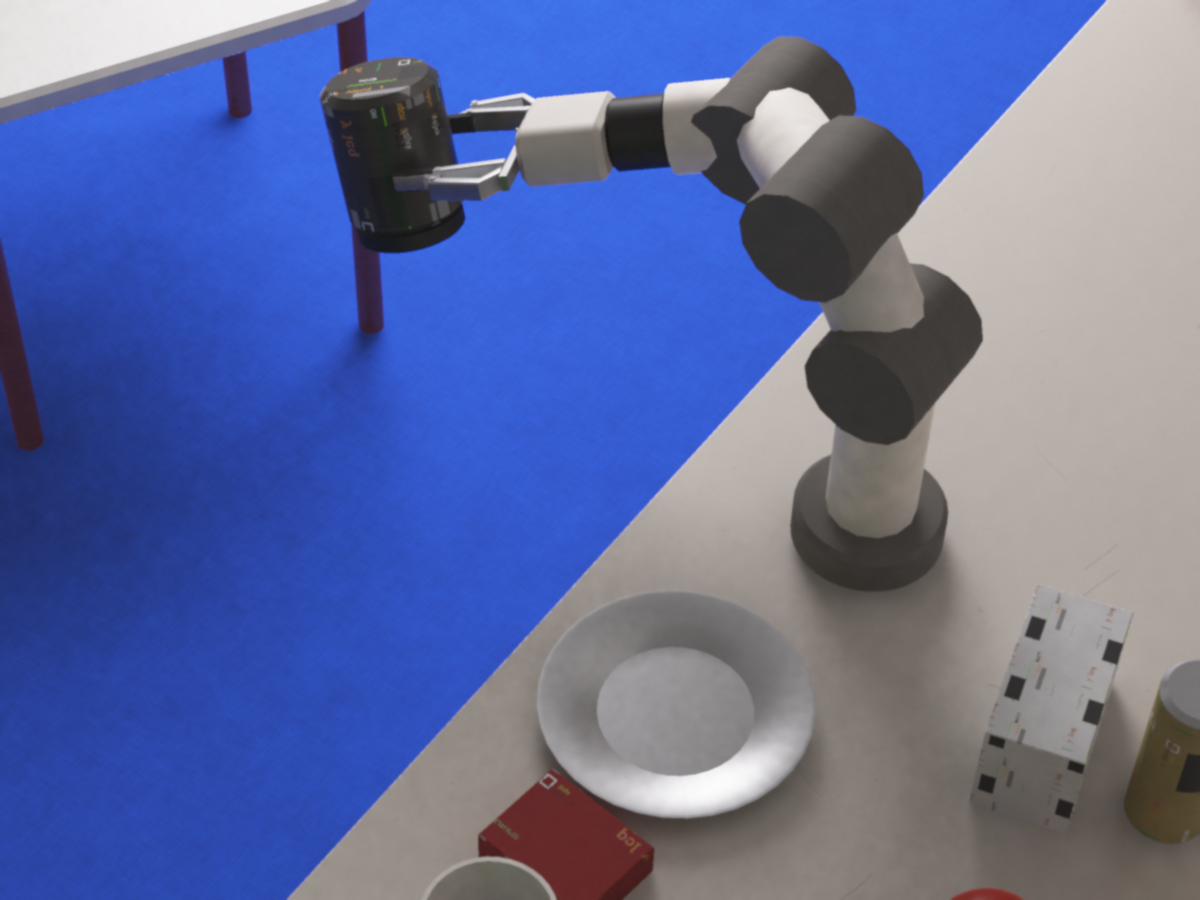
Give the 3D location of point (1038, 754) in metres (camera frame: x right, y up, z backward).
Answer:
(0.272, -0.189, -1.608)

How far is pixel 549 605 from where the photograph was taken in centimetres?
253.0

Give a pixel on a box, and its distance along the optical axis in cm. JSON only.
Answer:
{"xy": [1050, 708], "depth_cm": 162.5}

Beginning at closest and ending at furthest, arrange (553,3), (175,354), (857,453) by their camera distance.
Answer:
(857,453), (175,354), (553,3)

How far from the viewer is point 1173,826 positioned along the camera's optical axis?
5.365 ft

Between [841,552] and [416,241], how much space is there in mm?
375

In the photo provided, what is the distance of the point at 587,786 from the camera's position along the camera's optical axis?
165.6 centimetres

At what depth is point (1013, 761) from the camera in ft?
5.33

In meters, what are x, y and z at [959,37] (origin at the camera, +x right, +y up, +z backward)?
(0.431, 0.494, -3.104)

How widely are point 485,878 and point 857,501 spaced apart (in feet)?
1.29

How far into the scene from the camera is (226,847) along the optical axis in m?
2.34

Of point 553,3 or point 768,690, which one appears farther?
point 553,3

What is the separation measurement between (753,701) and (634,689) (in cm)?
7.9

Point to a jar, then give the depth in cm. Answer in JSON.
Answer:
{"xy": [385, 140], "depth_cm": 180.0}

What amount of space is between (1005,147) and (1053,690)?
1.970 ft

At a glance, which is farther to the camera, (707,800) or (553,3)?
(553,3)

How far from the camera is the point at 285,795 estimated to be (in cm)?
238.0

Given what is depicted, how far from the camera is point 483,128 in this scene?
187.9 centimetres

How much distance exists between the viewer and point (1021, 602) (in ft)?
5.84
